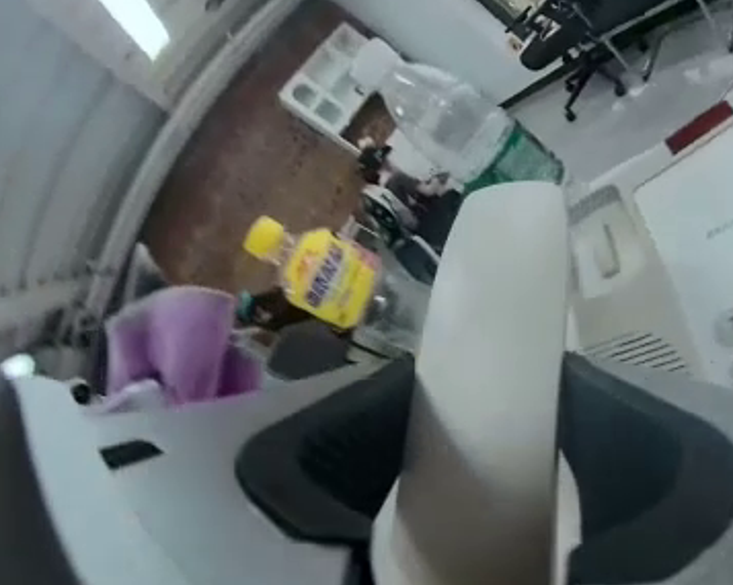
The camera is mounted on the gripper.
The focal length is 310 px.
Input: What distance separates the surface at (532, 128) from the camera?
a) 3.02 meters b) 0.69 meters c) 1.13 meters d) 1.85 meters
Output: d) 1.85 meters
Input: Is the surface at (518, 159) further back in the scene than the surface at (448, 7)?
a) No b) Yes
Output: a) No
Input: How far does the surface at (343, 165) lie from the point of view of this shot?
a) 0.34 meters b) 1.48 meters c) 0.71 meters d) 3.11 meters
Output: d) 3.11 meters
